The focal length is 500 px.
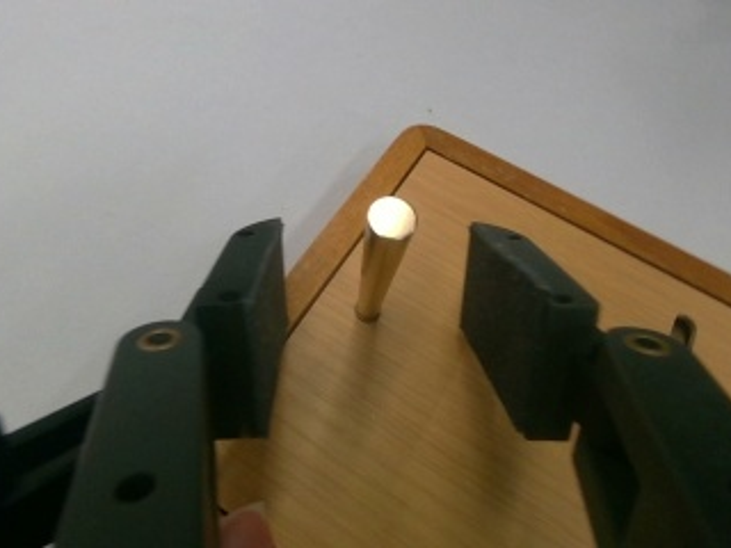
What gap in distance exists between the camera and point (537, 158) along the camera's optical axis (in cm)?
17.2

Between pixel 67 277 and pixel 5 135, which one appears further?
pixel 5 135

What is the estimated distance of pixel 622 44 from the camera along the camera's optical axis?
212 mm

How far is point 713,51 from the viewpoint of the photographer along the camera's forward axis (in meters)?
0.217

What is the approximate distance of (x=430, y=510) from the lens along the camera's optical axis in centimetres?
8.9

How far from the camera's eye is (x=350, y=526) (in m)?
0.084

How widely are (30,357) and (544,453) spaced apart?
0.395ft

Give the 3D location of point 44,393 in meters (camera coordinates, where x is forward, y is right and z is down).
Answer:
(0.115, -0.077, 0.029)

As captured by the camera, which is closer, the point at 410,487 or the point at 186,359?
the point at 186,359

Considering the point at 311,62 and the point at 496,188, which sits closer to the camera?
the point at 496,188

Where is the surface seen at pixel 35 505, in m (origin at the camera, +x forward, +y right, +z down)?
(0.060, -0.041, 0.029)

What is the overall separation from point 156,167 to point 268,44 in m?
0.070

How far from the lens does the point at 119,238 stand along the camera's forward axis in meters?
0.138

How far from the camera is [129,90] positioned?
16.7 centimetres

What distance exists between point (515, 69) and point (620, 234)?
93 millimetres

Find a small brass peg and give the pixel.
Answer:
(384, 259)

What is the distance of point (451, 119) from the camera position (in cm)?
17.7

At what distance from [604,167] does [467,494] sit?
13.0cm

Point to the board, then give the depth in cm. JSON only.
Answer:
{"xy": [453, 377], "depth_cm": 10.2}
